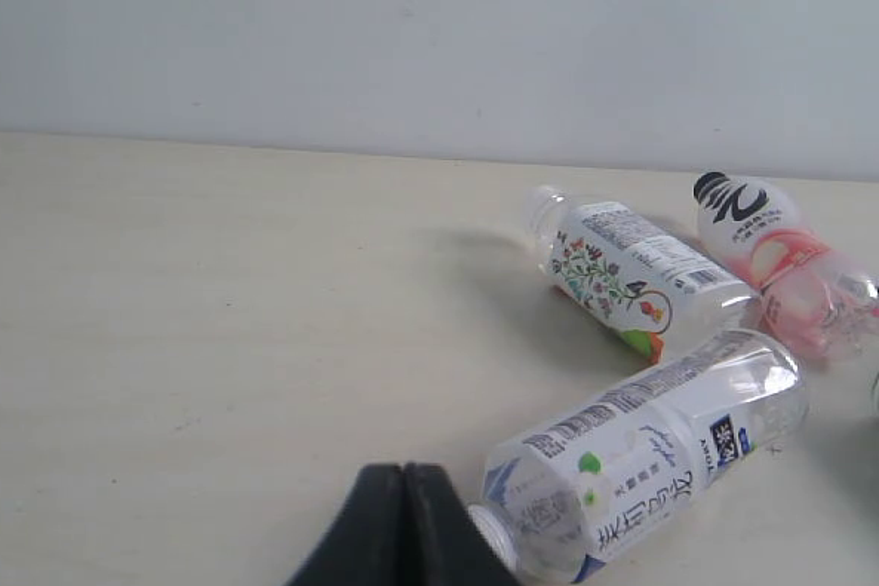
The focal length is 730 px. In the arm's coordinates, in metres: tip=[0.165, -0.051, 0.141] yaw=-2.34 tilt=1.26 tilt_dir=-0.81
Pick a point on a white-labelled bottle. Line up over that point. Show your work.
White-labelled bottle: pixel (644, 454)
Spot straight below the gripper: below the picture
Error right in the picture ≈ 0.115 m
Error up in the picture ≈ 0.133 m
Picture right, in the arm's axes = (cos(yaw), sin(yaw)) = (cos(-2.34), sin(-2.34)) = (-0.696, -0.718)
Picture up, in the arm's axes = (-sin(yaw), cos(yaw)) = (0.718, -0.696)
Move = error right × picture right + error up × picture up = 0.115 × (-0.696, -0.718) + 0.133 × (0.718, -0.696) = (0.015, -0.175) m
Goal = tip + move = (0.165, -0.051) + (0.015, -0.175) = (0.180, -0.226) m
Length of the move = √(0.015² + (-0.175)²) = 0.176 m
Lined up already (within 0.02 m)? 0.176 ≥ 0.02, so no
